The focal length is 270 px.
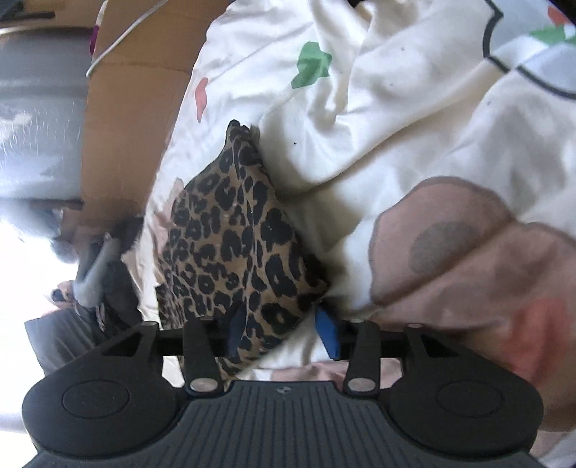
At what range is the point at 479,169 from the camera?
0.08 meters

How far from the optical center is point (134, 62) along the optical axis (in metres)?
0.34

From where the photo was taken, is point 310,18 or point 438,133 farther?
point 310,18

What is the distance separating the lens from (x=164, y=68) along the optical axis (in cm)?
38.1

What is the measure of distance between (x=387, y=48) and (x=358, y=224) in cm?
10.2

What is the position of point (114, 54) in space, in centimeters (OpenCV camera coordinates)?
(-30.2, -33.5, 30.2)

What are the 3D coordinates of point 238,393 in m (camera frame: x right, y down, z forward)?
(-0.011, 0.034, 0.054)

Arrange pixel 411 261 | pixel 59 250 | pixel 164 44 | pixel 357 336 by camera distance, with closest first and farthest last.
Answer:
pixel 357 336 < pixel 411 261 < pixel 164 44 < pixel 59 250

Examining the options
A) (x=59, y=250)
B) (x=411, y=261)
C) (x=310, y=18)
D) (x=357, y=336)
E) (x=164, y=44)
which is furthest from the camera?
(x=59, y=250)

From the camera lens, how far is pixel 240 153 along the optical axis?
0.643 ft

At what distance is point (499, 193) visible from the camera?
0.08 metres

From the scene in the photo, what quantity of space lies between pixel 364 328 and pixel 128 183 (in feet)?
2.62

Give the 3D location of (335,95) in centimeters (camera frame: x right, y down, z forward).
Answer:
(3.1, -9.6, 15.0)

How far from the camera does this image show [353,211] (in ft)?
0.49

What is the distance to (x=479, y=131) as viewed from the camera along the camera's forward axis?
8.1cm

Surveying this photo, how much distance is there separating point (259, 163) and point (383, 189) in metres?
0.10

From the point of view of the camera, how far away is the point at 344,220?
0.15 meters

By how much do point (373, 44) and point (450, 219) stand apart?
4.16 inches

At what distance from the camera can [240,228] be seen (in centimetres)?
20.7

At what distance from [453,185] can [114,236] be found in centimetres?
94.4

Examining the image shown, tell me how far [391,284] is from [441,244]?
1.23 inches

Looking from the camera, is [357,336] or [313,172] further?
[313,172]

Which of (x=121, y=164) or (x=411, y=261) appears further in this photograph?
(x=121, y=164)
